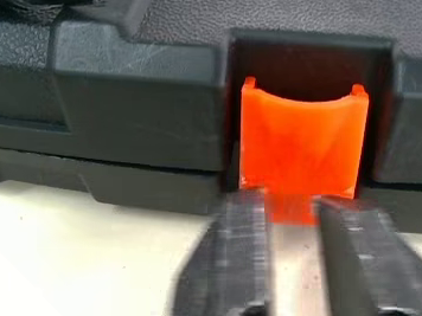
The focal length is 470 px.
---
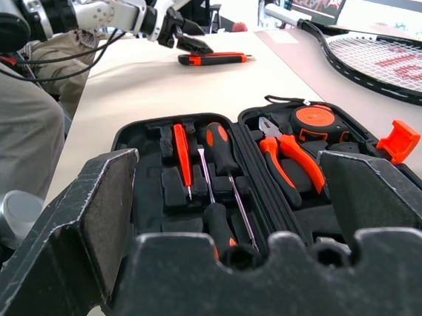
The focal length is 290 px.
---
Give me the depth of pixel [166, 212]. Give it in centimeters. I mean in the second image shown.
27.1 cm

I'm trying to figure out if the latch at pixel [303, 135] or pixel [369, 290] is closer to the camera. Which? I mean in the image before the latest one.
Pixel [369, 290]

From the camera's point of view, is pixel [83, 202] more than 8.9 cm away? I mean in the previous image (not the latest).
Yes

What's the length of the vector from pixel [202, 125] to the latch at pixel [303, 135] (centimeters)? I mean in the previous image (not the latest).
2.2 cm

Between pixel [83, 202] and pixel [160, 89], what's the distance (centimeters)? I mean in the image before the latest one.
6.6 cm

